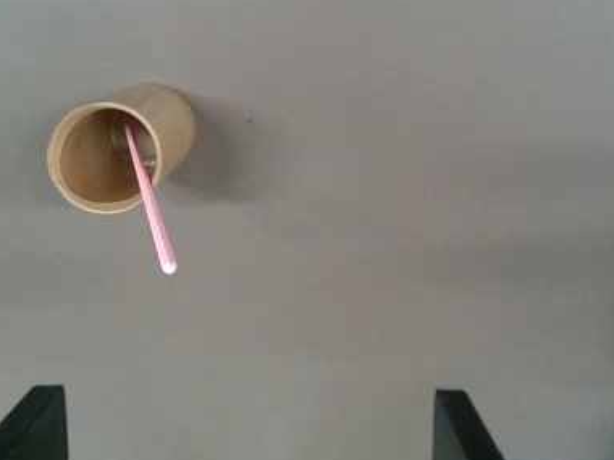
(1) Point (x=315, y=176) closer than 130cm to the lens?
Solution: Yep
(2) How much is the distance from point (x=10, y=228) to point (x=217, y=200)?
Solution: roughly 19.7cm
(3) Tell me the distance from the camera to point (x=193, y=179).
Solution: Close to 56.0cm.
(4) What's the camera's distance to point (x=598, y=42)?
Solution: About 51.5cm.
(5) How far is point (x=217, y=200) from where the picture was taken?
Solution: About 56.6cm.
(6) For this image, determine the depth of point (x=10, y=228).
Solution: 57.8cm.
